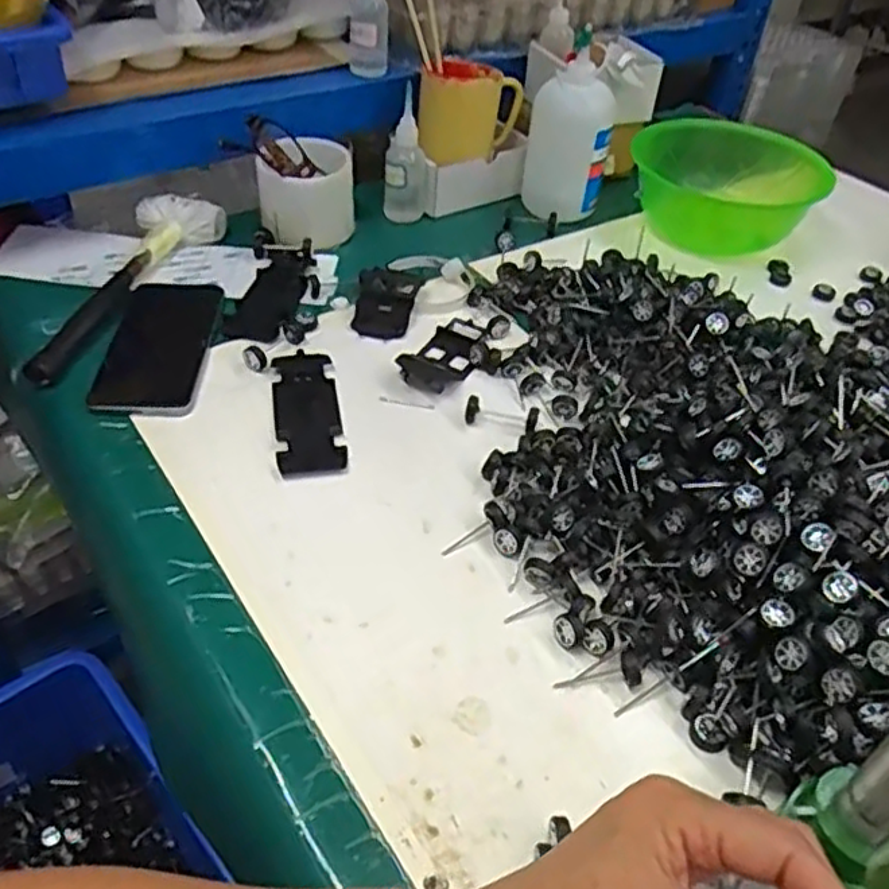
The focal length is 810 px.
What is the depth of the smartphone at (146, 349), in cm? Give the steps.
Edges: (176, 284), (135, 414)
Real span parallel to the image plane ≈ 10.7 cm
Span in the image = √((176 − 135)² + (414 − 284)²) = 136 px
Distance = focal length × real span / span in the image = 810 × 10.7 / 136 = 63.7 cm
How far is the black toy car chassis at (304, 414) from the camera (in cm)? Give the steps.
Edges: (300, 350), (312, 476)
Real span parallel to the image plane ≈ 9.2 cm
Span in the image = √((312 − 300)² + (476 − 350)²) = 127 px
Distance = focal length × real span / span in the image = 810 × 9.2 / 127 = 58.7 cm
